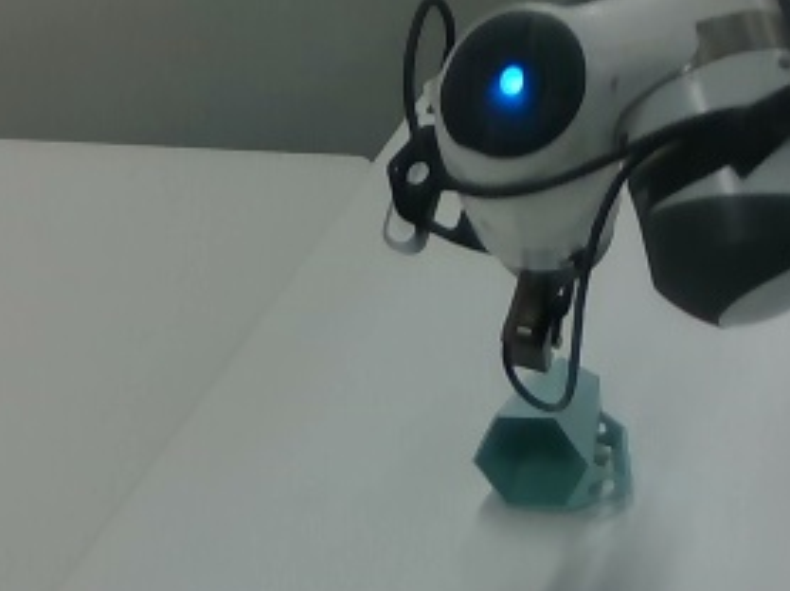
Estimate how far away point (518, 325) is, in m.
1.04
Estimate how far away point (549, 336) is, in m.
1.09
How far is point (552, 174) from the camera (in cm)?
82.0
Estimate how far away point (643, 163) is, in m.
0.84
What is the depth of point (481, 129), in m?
0.81
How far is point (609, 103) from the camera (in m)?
0.81
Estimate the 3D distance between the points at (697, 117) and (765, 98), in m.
0.03
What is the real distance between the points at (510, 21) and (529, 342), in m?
0.27
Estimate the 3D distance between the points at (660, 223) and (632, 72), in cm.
7.3
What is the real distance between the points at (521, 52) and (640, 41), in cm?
5.8
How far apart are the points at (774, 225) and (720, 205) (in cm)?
2.7
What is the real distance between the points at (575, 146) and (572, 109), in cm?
1.9
